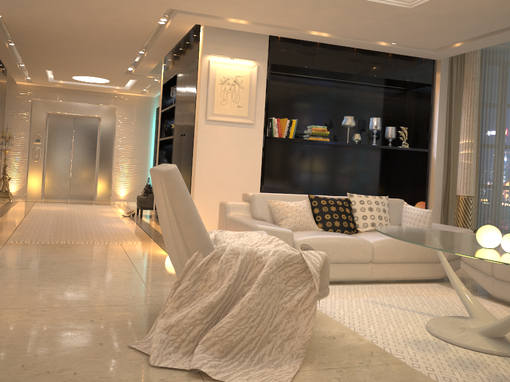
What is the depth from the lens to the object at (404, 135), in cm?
710.4
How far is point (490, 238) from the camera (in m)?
3.10
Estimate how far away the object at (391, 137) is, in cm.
732.5
